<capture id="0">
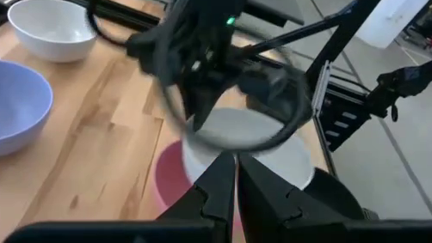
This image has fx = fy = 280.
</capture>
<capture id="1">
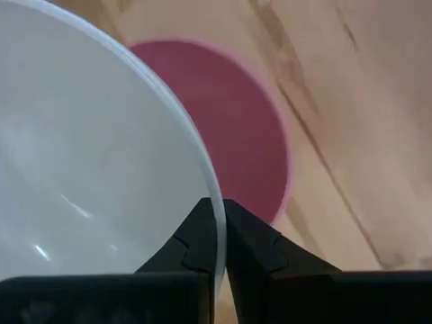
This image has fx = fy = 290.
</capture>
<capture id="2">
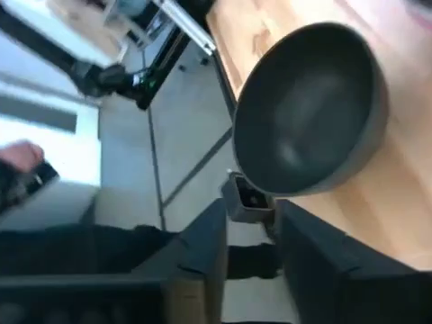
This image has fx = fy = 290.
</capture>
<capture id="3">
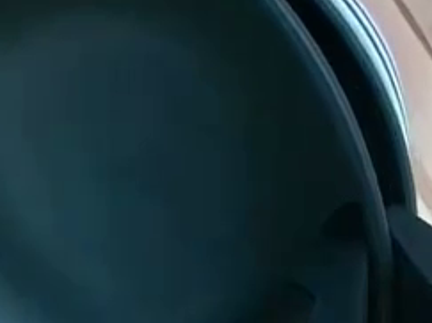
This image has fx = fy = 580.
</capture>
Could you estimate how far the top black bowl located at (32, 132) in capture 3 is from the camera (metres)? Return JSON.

{"answer_m": 0.147}

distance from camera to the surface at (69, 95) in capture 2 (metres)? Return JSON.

{"answer_m": 4.372}

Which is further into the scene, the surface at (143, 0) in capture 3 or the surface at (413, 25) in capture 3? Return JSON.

{"answer": "surface at (413, 25) in capture 3"}

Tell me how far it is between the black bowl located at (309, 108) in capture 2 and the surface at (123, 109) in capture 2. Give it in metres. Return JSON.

{"answer_m": 4.088}

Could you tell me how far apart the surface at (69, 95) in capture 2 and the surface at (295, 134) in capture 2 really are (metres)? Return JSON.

{"answer_m": 4.727}

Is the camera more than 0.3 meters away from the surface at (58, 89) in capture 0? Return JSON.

{"answer": true}

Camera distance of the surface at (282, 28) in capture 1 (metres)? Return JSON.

{"answer_m": 0.210}

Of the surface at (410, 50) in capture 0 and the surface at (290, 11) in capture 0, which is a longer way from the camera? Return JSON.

{"answer": "surface at (410, 50) in capture 0"}

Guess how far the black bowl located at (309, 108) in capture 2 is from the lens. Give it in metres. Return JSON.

{"answer_m": 0.297}

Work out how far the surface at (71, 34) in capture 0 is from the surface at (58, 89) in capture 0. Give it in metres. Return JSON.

{"answer_m": 0.178}

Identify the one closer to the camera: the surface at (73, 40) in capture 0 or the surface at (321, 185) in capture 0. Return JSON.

{"answer": "surface at (321, 185) in capture 0"}

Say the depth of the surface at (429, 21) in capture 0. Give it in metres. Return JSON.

{"answer_m": 4.374}

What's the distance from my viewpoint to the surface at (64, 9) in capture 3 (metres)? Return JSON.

{"answer_m": 0.133}

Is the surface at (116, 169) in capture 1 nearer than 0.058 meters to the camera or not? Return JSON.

{"answer": false}

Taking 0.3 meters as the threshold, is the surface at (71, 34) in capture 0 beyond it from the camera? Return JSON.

{"answer": true}

